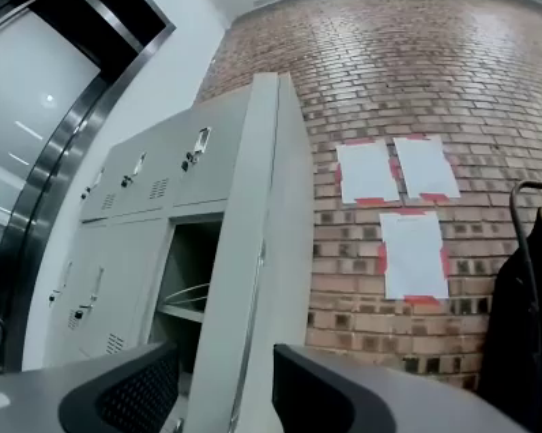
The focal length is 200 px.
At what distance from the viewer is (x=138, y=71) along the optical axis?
104.0 centimetres

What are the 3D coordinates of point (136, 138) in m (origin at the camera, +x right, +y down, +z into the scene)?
(-0.575, -0.368, 0.777)

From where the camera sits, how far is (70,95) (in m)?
0.78

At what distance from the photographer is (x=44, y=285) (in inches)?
18.95

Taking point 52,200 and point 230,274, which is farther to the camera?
point 52,200

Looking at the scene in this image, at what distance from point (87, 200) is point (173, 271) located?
691 millimetres

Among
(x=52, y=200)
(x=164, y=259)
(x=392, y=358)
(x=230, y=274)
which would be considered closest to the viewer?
(x=230, y=274)

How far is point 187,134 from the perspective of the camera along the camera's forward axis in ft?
2.03

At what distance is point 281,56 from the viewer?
5.006 feet

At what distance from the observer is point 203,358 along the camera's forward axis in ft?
0.91

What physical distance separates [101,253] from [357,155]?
1.04 meters

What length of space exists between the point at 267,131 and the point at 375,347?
67.6cm

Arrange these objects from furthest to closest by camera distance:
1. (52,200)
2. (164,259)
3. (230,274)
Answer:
(52,200), (164,259), (230,274)

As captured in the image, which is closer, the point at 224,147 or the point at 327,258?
the point at 224,147

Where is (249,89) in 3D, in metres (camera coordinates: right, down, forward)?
(-0.054, -0.404, 0.611)

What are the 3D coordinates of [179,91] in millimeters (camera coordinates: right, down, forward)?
(-696, -1038, 1462)

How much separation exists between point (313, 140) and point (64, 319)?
4.226 feet

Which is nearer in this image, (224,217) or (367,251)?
(224,217)

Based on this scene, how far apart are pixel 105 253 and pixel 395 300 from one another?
36.34 inches

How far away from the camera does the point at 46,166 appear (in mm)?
650

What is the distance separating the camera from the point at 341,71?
3.882ft

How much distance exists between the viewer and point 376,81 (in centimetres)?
104.9

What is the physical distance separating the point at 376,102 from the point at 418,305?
937mm
